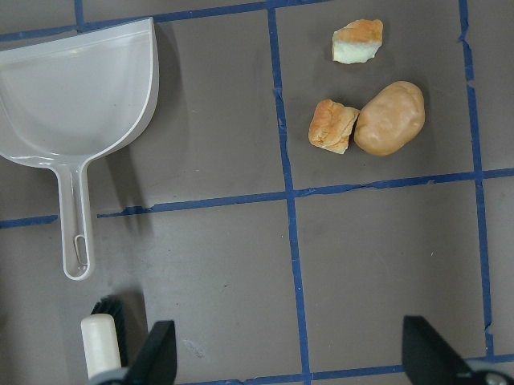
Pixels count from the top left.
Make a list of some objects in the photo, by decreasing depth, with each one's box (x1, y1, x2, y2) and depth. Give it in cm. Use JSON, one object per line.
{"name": "white dustpan", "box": [0, 18, 158, 280], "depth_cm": 47.3}
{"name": "white handled brush", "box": [81, 297, 128, 379], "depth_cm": 43.2}
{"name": "bread piece", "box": [308, 99, 359, 154], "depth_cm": 43.2}
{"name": "bread piece", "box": [332, 19, 383, 64], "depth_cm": 43.2}
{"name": "brown potato", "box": [354, 81, 425, 156], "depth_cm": 42.1}

